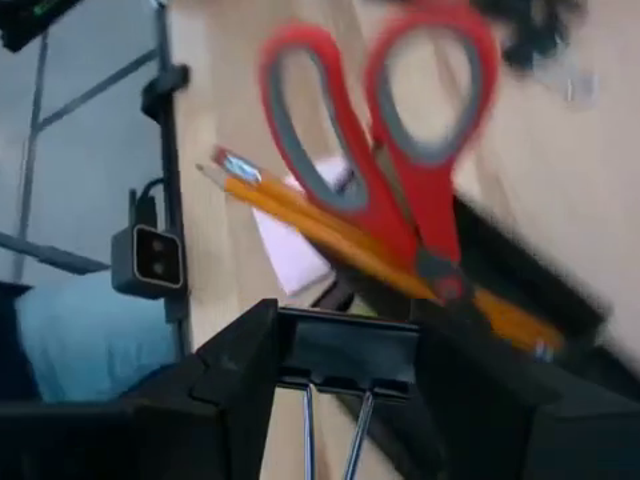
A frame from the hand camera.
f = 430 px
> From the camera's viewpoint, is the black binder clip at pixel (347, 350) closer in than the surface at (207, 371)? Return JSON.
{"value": false}
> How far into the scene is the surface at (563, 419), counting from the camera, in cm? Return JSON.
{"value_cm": 5.4}
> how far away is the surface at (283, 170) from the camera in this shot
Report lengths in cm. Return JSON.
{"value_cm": 32.0}
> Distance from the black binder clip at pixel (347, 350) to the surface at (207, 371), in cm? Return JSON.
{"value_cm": 3.9}
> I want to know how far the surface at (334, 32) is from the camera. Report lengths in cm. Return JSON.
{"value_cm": 33.6}
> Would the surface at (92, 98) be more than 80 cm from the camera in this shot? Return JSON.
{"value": true}
